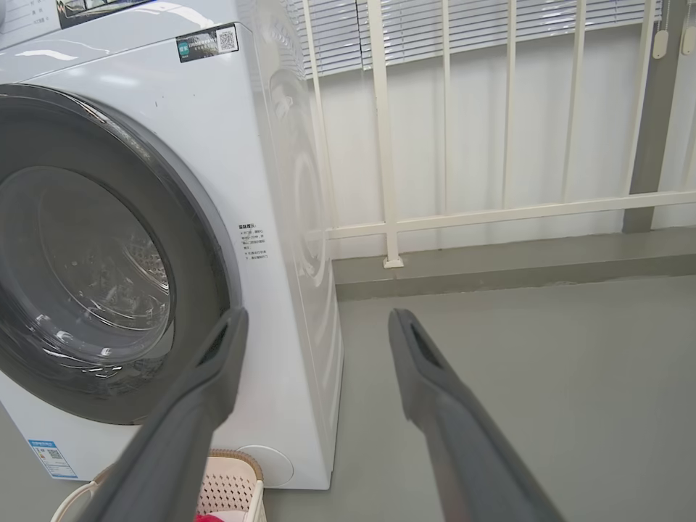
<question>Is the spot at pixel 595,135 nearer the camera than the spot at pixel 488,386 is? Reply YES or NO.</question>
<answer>NO</answer>
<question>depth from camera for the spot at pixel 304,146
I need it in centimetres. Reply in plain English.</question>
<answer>The distance between the lens and the spot at pixel 304,146 is 65.3 cm.</answer>
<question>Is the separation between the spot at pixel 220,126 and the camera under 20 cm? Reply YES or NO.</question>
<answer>NO</answer>
